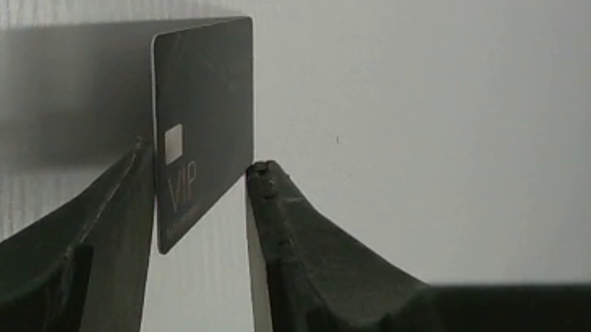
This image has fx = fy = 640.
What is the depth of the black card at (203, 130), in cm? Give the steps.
Physical span ≈ 5.2 cm
Edges: (202, 27), (205, 213)
Span in the image = sqrt((205 - 202)^2 + (213 - 27)^2) = 186 px
Depth = focal length * physical span / span in the image = 640 * 5.2 / 186 = 17.9 cm
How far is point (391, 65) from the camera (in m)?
0.291
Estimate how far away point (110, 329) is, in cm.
9.5
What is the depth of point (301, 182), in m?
0.252
